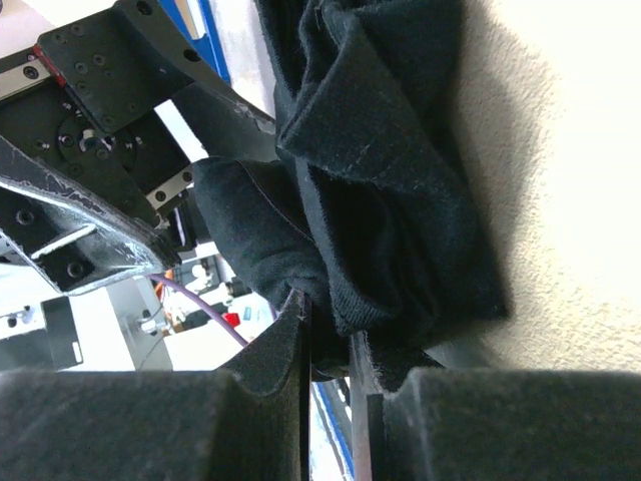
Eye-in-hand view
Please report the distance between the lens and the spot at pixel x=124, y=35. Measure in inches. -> roughly 9.1 inches
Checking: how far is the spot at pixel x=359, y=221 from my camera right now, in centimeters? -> roughly 10.3 centimeters
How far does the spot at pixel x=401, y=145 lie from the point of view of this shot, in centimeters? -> roughly 8.1 centimeters
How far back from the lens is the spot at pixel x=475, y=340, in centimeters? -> roughly 9.8 centimeters
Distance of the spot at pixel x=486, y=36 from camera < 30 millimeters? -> no
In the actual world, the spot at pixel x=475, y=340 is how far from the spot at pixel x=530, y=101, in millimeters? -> roughly 56 millimeters
